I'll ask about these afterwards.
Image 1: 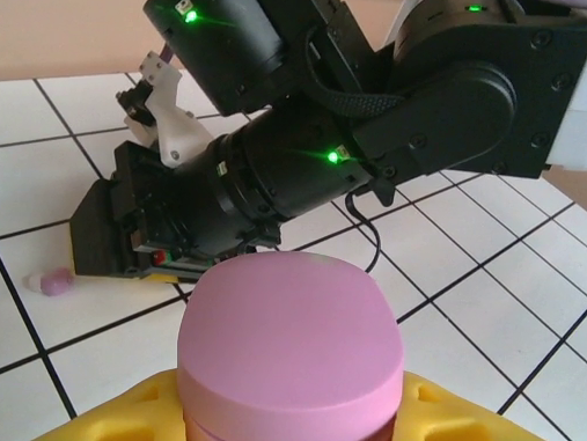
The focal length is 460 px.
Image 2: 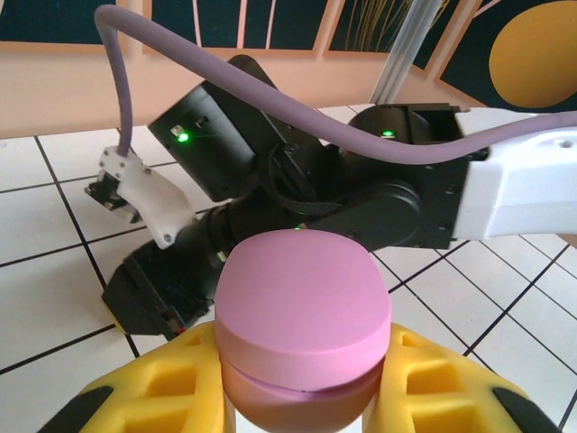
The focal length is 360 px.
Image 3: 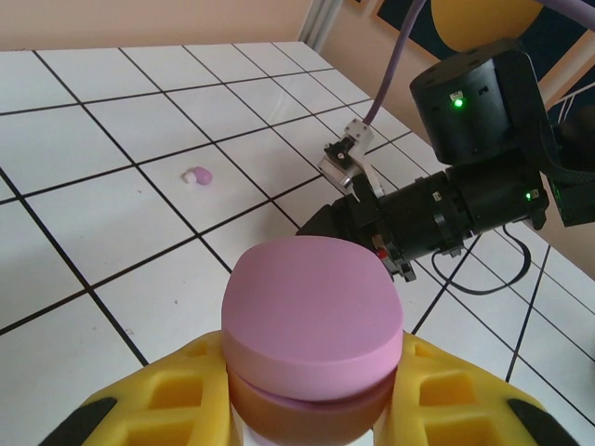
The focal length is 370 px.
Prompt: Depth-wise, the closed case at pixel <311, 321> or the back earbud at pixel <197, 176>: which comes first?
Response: the closed case

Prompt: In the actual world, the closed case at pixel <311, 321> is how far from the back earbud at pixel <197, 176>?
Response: ~32.2 centimeters

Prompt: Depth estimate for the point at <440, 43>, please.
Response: ~65.1 centimeters

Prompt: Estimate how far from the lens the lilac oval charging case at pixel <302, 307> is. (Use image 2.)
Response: ~7.3 centimeters

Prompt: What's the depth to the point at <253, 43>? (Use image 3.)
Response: ~65.0 centimeters

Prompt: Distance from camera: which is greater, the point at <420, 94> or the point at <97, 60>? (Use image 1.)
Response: the point at <97, 60>

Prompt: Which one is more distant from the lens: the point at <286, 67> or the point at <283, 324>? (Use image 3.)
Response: the point at <286, 67>

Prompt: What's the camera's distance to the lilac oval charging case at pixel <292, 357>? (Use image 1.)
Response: ~7.1 centimeters

